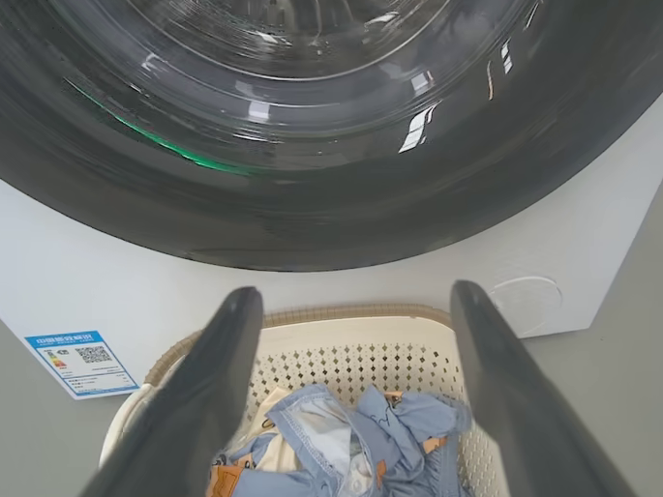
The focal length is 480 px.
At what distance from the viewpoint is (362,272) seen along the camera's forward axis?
431mm

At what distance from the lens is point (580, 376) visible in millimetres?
518

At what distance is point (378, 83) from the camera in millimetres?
330

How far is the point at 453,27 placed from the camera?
0.302 meters

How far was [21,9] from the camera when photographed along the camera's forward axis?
254 millimetres

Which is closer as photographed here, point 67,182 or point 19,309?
point 67,182

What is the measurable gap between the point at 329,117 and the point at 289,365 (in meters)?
0.251

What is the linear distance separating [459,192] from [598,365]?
1.110 ft

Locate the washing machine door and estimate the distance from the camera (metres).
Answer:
(294, 68), 0.331 metres

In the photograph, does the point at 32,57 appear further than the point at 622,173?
No

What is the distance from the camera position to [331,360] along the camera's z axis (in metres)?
0.475

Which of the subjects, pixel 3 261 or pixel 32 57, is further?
pixel 3 261

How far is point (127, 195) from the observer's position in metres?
0.316

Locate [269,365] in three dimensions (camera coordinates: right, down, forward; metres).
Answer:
(-0.059, 0.112, 0.473)

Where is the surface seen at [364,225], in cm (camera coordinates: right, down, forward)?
(2.3, -1.6, 33.9)

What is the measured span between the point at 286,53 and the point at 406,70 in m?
0.084

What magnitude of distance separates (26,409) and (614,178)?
0.630 m

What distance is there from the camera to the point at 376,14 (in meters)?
0.314
